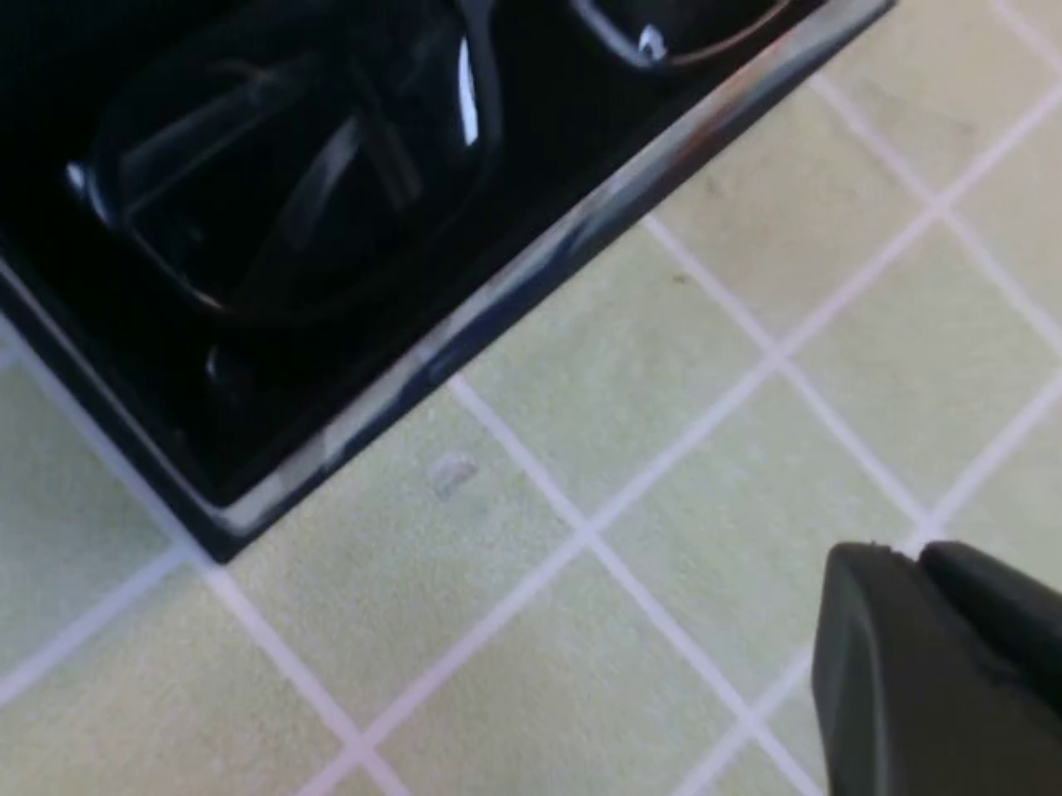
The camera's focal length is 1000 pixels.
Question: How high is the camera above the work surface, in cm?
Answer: 16 cm

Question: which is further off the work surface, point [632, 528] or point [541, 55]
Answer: Point [541, 55]

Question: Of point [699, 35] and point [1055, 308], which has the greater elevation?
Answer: Point [699, 35]

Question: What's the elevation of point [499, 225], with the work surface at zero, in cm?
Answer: 3 cm

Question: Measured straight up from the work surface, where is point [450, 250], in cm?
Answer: 3 cm

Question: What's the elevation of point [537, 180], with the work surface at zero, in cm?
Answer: 3 cm

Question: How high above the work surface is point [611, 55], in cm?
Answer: 3 cm

